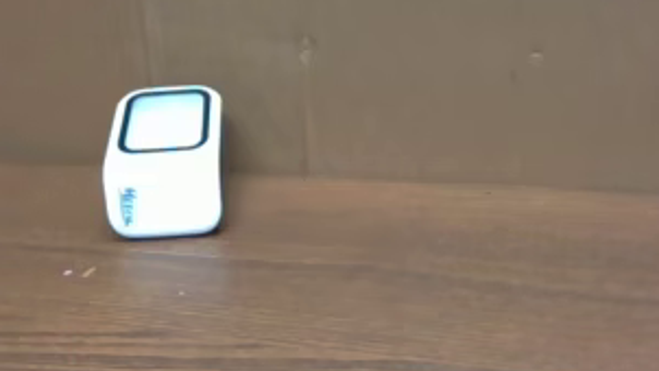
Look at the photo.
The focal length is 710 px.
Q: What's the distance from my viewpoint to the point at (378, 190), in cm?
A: Approx. 62.1 centimeters.
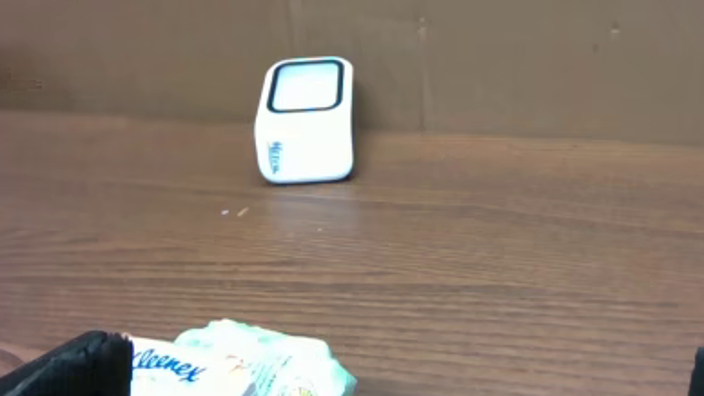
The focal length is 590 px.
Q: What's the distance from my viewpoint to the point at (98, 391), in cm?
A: Approx. 9.5 centimeters.
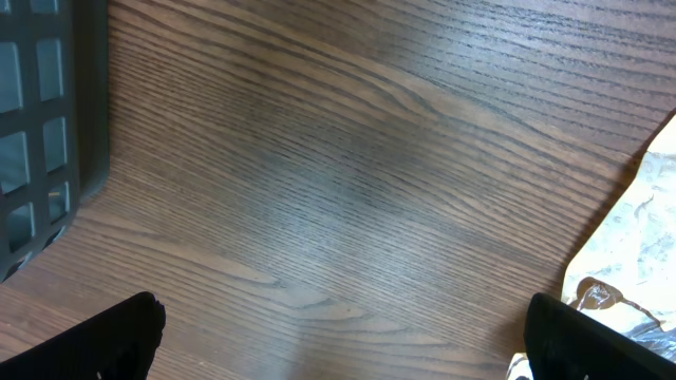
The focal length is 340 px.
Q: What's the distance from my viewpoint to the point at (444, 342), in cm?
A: Approx. 24.5 centimeters.
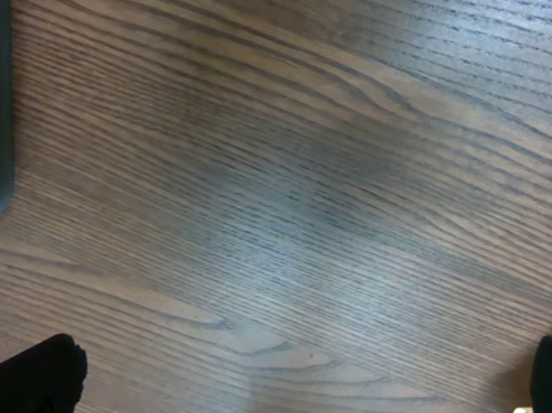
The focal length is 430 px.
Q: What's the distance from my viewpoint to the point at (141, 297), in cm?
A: Approx. 25.3 centimeters.
